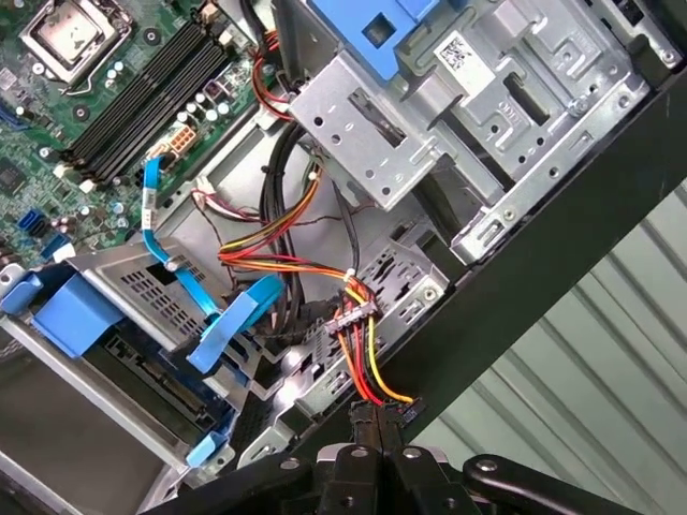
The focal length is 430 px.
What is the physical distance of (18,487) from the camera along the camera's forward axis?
18.2cm

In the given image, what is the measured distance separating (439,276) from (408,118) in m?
0.07

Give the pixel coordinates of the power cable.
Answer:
[361,354]

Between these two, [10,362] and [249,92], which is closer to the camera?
[10,362]

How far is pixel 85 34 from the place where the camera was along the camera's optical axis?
29.1cm

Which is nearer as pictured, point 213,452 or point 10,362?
point 213,452

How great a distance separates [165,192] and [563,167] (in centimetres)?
26.6

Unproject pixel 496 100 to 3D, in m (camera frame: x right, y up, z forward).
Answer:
(0.065, 0.069, 0.179)

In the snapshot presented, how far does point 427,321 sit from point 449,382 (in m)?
0.03

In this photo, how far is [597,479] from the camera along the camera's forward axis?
1.277 ft

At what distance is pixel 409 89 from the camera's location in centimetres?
17.5

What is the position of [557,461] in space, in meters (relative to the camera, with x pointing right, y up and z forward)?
(0.196, -0.182, 0.384)

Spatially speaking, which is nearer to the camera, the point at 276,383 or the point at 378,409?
the point at 378,409

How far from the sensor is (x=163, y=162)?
29.5cm

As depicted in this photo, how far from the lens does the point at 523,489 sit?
0.10 meters

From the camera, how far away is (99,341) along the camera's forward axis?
0.19 metres

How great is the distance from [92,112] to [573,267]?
1.063ft

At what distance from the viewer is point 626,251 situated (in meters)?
0.36
